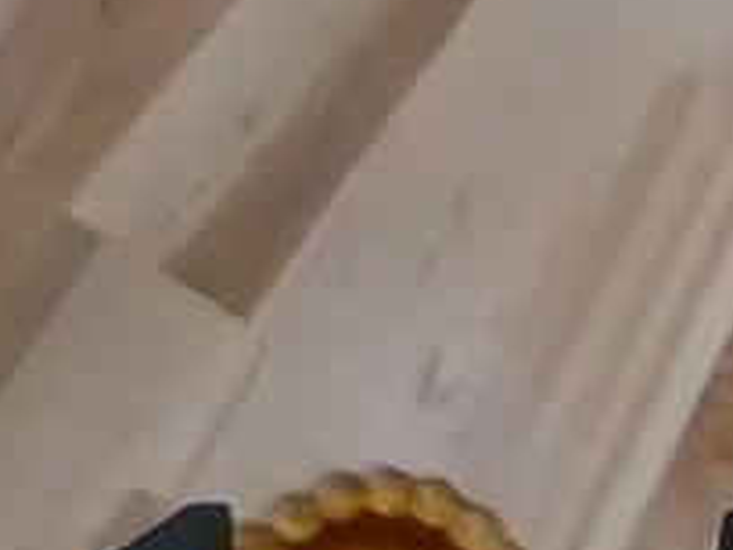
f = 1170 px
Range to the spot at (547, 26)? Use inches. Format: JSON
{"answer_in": 11.3}

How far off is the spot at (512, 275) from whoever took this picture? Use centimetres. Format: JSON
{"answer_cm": 25.7}

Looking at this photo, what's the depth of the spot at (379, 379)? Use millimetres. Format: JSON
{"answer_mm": 241}

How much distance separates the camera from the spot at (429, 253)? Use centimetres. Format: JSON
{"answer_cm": 25.5}

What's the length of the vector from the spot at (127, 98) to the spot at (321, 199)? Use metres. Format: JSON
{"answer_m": 0.048}

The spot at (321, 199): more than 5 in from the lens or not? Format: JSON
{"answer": true}

